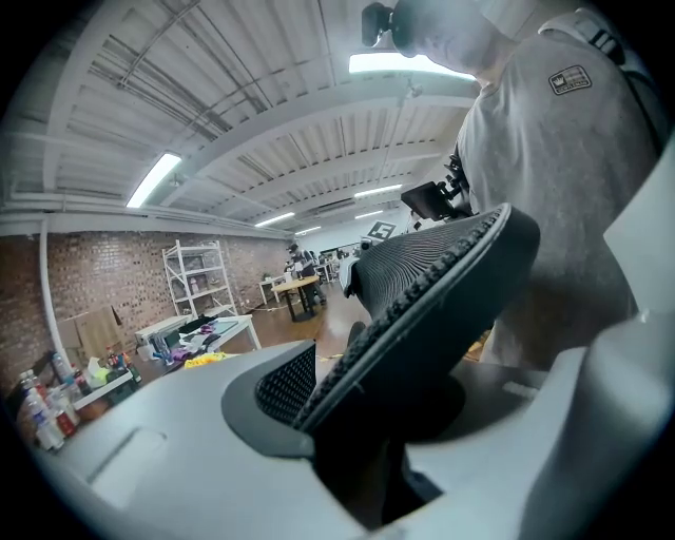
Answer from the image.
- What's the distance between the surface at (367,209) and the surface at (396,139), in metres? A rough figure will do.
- Roughly 2.32 metres.
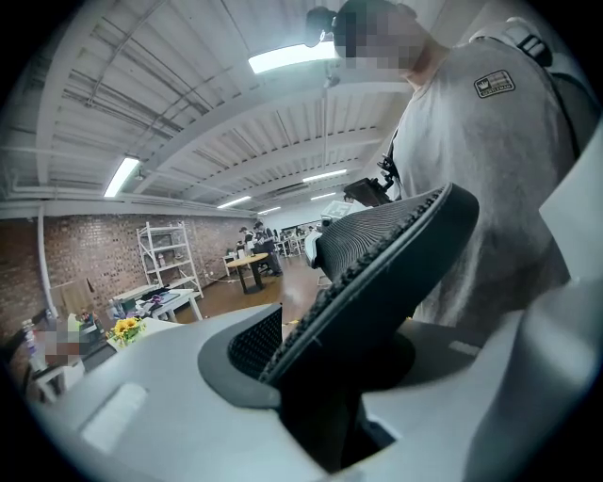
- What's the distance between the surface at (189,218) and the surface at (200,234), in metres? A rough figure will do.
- Roughly 0.64 metres.
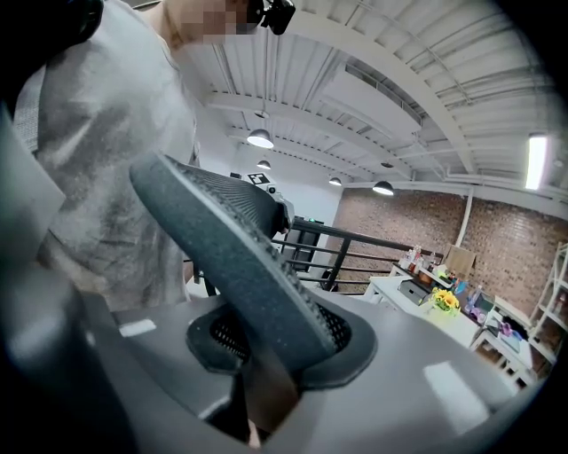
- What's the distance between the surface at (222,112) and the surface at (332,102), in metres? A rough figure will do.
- Roughly 3.07 metres.
